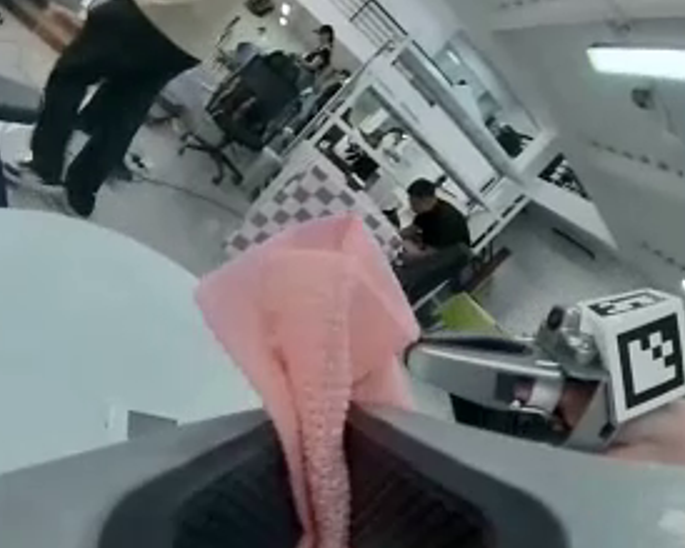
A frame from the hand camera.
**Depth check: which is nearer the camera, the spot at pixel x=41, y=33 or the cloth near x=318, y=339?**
the cloth near x=318, y=339

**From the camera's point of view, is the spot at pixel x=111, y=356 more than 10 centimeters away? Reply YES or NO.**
YES

